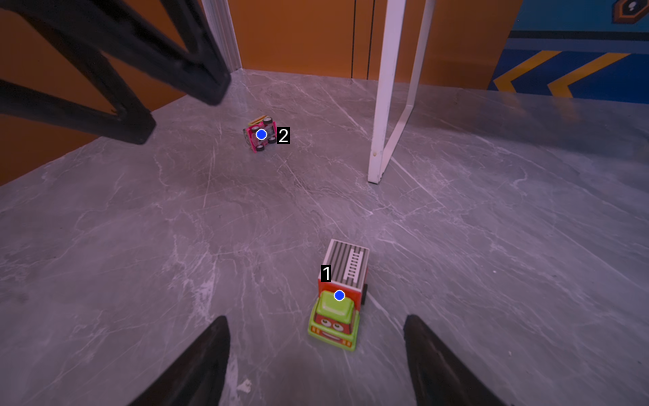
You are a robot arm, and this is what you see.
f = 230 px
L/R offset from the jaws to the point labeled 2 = 6.9 centimetres to the left
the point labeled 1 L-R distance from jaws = 1.5 centimetres to the right
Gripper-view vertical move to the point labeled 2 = up
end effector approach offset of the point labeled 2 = 24.0 centimetres
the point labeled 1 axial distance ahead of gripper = 3.2 centimetres
